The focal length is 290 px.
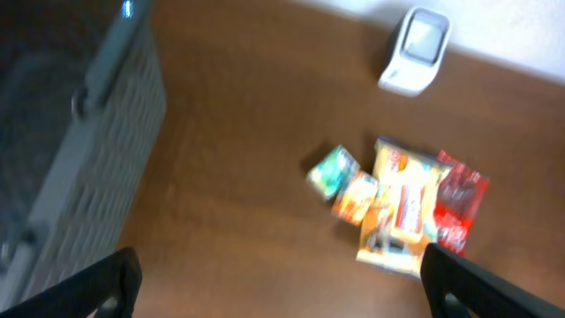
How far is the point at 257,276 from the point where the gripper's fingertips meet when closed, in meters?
0.388

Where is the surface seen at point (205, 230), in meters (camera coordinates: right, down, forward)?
(-0.124, 0.113, 0.452)

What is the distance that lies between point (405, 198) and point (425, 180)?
4.4 cm

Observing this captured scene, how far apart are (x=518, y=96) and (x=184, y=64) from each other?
27.61 inches

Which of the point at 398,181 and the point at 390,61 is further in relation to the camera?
the point at 390,61

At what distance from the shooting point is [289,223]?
47.7 centimetres

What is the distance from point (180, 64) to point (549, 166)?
2.516ft

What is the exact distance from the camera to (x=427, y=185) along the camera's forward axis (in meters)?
0.472

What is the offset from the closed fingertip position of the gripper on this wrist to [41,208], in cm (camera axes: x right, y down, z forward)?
(-15.6, -0.2, 8.8)

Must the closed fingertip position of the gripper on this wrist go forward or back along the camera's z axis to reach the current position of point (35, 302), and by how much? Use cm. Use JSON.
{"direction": "back", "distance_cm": 3.4}

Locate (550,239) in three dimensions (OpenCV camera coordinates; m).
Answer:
(0.522, 0.157, 0.555)

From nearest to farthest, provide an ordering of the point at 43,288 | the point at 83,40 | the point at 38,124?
the point at 43,288, the point at 38,124, the point at 83,40

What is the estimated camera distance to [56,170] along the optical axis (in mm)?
189

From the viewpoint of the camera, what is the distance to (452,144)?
0.565 meters

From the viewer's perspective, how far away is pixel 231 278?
17.47 inches

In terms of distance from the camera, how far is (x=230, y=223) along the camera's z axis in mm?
461

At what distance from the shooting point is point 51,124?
1.376ft

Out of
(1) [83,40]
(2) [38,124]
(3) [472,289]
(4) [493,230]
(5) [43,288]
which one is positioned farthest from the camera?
(4) [493,230]

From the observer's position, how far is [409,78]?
0.527 metres

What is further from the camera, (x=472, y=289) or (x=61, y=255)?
(x=61, y=255)

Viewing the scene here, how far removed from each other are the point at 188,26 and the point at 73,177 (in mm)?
424

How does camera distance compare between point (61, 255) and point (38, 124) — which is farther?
point (38, 124)

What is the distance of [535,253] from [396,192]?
32.6cm

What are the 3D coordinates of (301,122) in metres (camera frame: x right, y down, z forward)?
(0.032, -0.068, 0.520)

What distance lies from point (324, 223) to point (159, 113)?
0.317m

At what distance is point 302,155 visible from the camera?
0.506 metres

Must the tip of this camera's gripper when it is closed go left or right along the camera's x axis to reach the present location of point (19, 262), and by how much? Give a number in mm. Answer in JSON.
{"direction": "left", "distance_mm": 158}
